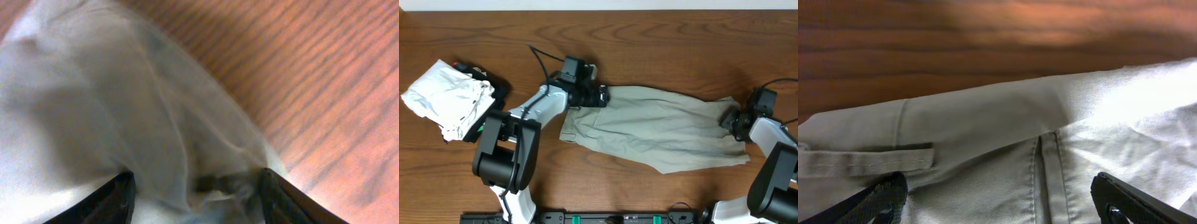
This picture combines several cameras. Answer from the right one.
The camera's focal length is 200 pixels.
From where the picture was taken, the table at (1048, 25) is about 12.8 centimetres away.
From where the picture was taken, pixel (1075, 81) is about 14.0 centimetres away.
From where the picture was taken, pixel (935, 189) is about 10.9 centimetres away.
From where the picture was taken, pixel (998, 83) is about 11.8 centimetres away.
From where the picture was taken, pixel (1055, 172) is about 14.0 centimetres away.
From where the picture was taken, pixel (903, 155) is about 9.8 centimetres away.
